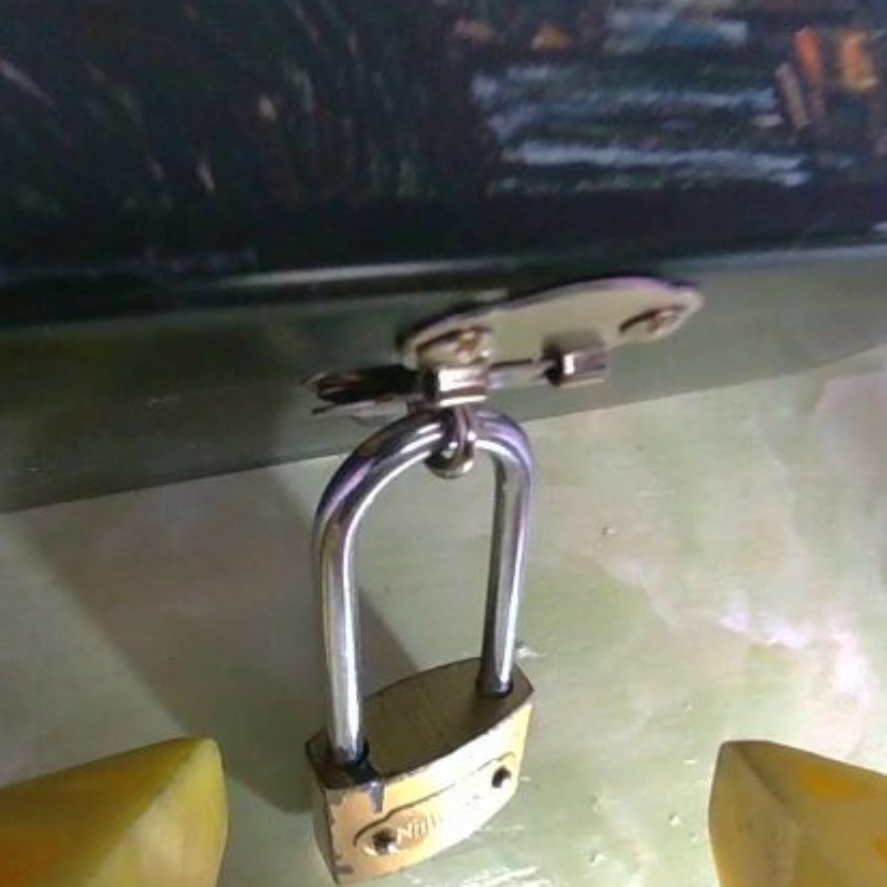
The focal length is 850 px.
Prompt: Based on the hand-eye camera, up or down to aim at the small brass padlock @ (415, 782)? Return JSON.
Response: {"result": "down"}

